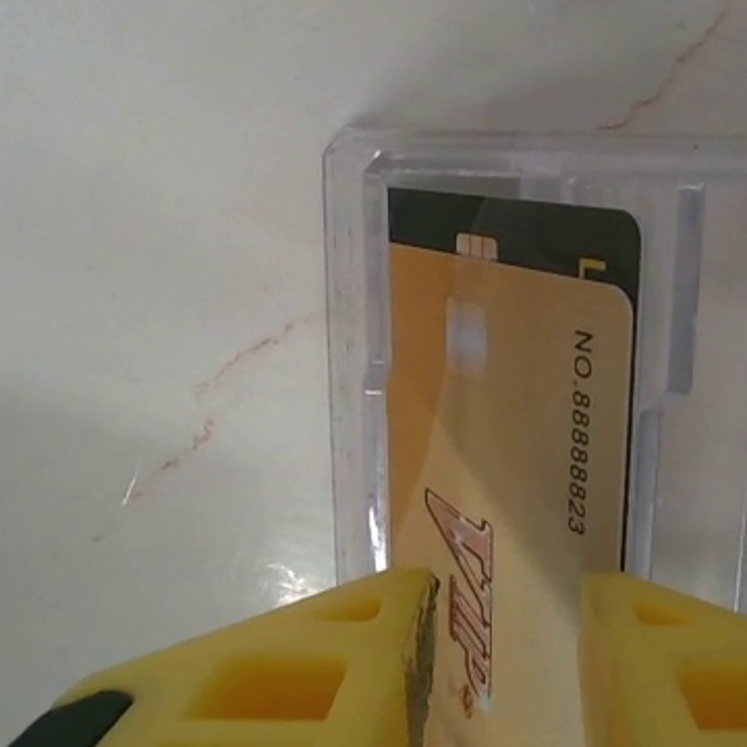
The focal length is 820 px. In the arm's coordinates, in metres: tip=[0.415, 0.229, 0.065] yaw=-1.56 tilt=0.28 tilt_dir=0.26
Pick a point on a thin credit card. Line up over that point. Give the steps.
Thin credit card: at (511, 293)
Where the gripper would land: (513, 565)
Gap right in the image ≈ -0.001 m
Gap up in the image ≈ 0.034 m
Image right, in the arm's axes = (cos(yaw), sin(yaw)) = (cos(-1.56), sin(-1.56)) = (0.011, -1.000)
Image up, in the arm's axes = (-sin(yaw), cos(yaw)) = (1.000, 0.011)
Move = gap right × image right + gap up × image up = -0.001 × (0.011, -1.000) + 0.034 × (1.000, 0.011) = (0.034, 0.001) m
Target = tip + move = (0.415, 0.229) + (0.034, 0.001) = (0.449, 0.230) m
Length of the move = √(0.034² + 0.001²) = 0.034 m
Already lined up (within 0.02 m)? 0.034 ≥ 0.02, so no
